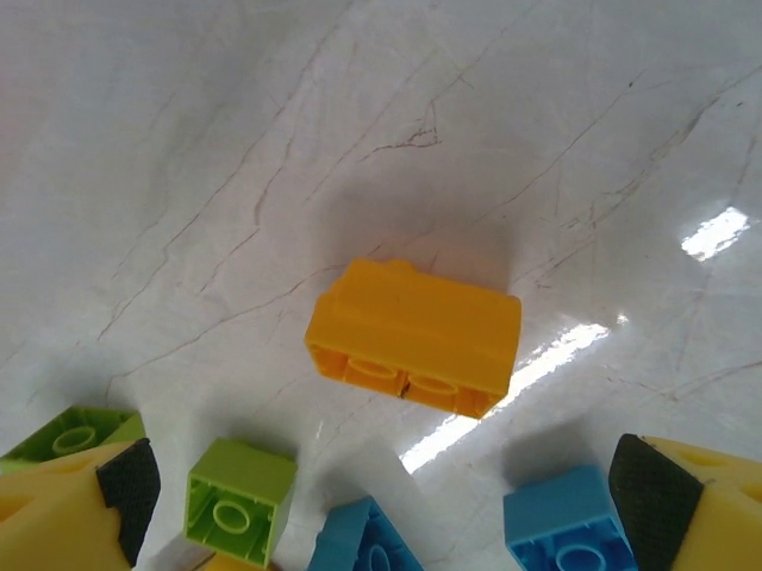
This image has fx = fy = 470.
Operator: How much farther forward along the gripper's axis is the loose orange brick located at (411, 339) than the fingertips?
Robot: approximately 2.3 centimeters
